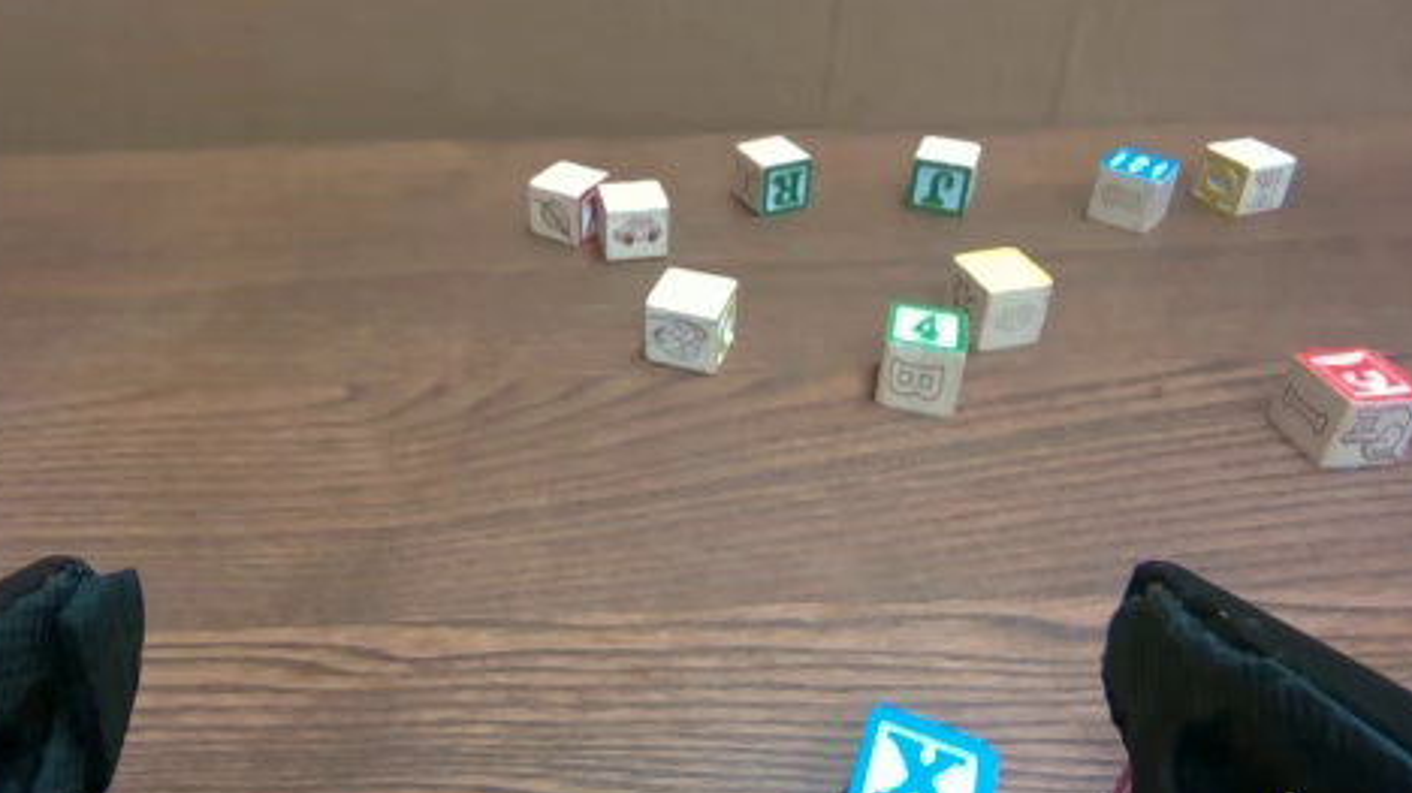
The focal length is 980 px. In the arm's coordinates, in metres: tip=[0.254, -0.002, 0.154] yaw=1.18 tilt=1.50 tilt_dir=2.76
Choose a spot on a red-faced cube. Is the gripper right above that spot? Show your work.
Red-faced cube: pixel (1350, 408)
Where the gripper would land: below the picture
Gap right in the picture ~ 0.261 m
Gap up in the picture ~ 0.201 m
Picture right, in the arm's axes = (cos(yaw), sin(yaw)) = (cos(1.18), sin(1.18)) = (0.381, 0.925)
Picture up, in the arm's axes = (-sin(yaw), cos(yaw)) = (-0.925, 0.381)
Move = gap right * picture right + gap up * picture up = 0.261 * (0.381, 0.925) + 0.201 * (-0.925, 0.381) = (-0.086, 0.318) m
Target = tip + move = (0.254, -0.002) + (-0.086, 0.318) = (0.168, 0.316) m
Length of the move = sqrt((-0.086)**2 + 0.318**2) = 0.329 m
Lined up (within 0.02 m)? 0.329 >= 0.02, so no
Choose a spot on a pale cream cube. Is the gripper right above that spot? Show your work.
Pale cream cube: pixel (692, 296)
Where the gripper would land: below the picture
Gap right in the picture ~ 0.041 m
Gap up in the picture ~ 0.272 m
Picture right, in the arm's axes = (cos(yaw), sin(yaw)) = (cos(1.18), sin(1.18)) = (0.381, 0.925)
Picture up, in the arm's axes = (-sin(yaw), cos(yaw)) = (-0.925, 0.381)
Move = gap right * picture right + gap up * picture up = 0.041 * (0.381, 0.925) + 0.272 * (-0.925, 0.381) = (-0.236, 0.142) m
Target = tip + move = (0.254, -0.002) + (-0.236, 0.142) = (0.018, 0.140) m
Length of the move = sqrt((-0.236)**2 + 0.142**2) = 0.275 m
Lined up (within 0.02 m)? 0.275 >= 0.02, so no
